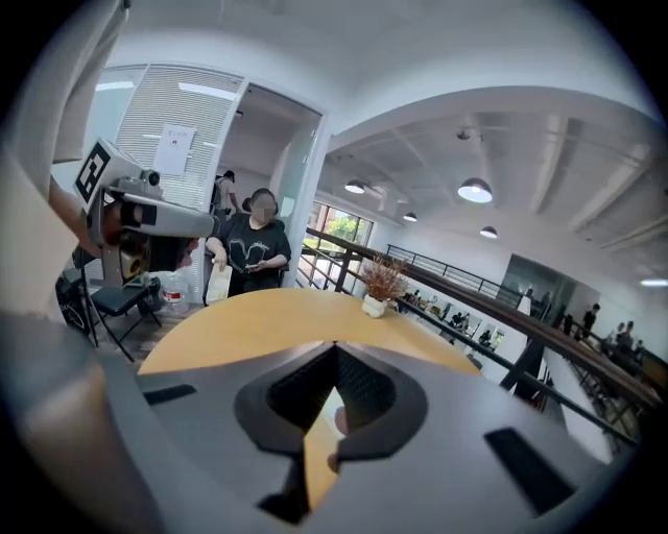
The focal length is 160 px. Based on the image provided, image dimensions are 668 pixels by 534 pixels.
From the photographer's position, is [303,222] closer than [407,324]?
No

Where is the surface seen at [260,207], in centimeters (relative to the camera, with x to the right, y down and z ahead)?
(-49.7, -39.3, 97.2)

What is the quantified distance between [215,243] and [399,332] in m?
1.191

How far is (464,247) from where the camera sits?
11.811 ft

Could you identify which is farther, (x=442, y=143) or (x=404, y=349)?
(x=442, y=143)

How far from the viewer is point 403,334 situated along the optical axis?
0.537 m

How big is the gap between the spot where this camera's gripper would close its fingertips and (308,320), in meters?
0.412

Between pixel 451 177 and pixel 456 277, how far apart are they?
2676mm

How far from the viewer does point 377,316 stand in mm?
620

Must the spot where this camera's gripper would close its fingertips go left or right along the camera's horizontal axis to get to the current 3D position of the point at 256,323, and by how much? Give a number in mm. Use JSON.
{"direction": "left", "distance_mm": 211}

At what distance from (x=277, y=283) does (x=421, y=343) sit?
1073mm

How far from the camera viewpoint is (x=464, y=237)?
11.769 ft

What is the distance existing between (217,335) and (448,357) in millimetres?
715

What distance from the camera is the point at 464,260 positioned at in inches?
141.91

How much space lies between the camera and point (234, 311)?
0.416m

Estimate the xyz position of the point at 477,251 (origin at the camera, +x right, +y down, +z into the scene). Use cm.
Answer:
(378.7, -35.5, 332.6)

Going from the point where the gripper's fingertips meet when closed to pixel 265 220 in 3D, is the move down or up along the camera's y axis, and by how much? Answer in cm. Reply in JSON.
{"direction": "up", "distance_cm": 36.5}

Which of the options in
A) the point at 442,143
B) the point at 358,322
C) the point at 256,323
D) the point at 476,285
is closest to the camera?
the point at 256,323

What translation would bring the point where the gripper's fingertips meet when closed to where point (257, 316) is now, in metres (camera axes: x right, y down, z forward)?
(-0.223, 0.100, 0.326)

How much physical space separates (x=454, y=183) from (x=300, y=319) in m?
4.289

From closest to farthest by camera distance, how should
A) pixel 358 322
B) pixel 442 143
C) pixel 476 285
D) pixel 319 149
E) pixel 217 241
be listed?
1. pixel 358 322
2. pixel 217 241
3. pixel 319 149
4. pixel 442 143
5. pixel 476 285

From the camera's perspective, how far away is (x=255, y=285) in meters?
1.104

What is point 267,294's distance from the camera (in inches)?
22.30

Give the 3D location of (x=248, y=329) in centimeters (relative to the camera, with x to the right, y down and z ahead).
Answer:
(-22.7, 17.0, 37.4)

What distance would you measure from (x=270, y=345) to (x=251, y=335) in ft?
0.200

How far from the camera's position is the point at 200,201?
0.970m
